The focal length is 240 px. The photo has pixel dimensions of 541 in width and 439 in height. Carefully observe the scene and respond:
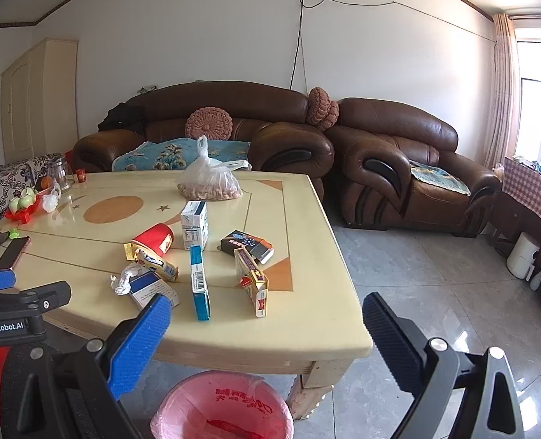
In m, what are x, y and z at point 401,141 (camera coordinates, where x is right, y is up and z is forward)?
(1.133, 0.676, 1.763)

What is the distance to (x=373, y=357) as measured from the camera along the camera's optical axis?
2.341 feet

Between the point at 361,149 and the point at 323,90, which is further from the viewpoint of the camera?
the point at 323,90

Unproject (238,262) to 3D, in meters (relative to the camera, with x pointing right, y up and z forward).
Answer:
(-0.053, -0.071, 0.384)

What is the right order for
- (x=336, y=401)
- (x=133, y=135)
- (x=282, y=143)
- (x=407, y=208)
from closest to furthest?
(x=336, y=401), (x=282, y=143), (x=407, y=208), (x=133, y=135)

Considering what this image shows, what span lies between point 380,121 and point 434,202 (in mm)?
842

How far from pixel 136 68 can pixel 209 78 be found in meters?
0.83

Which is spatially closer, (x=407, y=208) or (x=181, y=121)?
(x=407, y=208)

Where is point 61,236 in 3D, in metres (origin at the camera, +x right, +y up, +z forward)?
(-0.570, -0.041, 0.466)

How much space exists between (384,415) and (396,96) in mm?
2423

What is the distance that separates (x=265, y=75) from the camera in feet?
6.10

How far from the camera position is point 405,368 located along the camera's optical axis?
0.07 m

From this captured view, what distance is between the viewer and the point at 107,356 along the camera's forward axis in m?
0.06

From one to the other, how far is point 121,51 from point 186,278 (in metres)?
2.67

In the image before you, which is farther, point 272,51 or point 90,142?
point 272,51

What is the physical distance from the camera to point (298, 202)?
0.73m

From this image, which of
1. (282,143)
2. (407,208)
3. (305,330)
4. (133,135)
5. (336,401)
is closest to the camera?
(305,330)

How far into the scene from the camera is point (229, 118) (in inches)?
66.47

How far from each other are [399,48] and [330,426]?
277.6 cm

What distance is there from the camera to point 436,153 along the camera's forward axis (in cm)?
176.5

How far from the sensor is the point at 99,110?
6.436ft

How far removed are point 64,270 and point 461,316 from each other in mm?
1527

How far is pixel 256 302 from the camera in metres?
0.32
